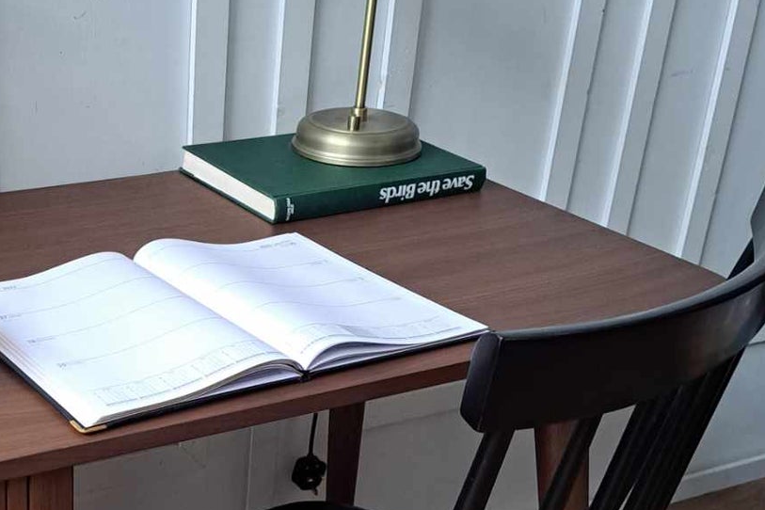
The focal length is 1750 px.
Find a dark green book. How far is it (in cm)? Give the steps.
Pixel: (322, 183)
Edge pixels: (184, 172), (478, 183)
Span in the image = √((478 - 184)² + (183 - 172)²) = 294 px
True span ≈ 26.6 cm
Distance = focal length × true span / span in the image = 1750 × 26.6 / 294 = 158.3 cm
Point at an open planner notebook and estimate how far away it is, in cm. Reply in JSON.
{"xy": [196, 323], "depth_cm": 125.8}
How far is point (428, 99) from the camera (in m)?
1.878
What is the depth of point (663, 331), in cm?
102.2
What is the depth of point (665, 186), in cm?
211.1
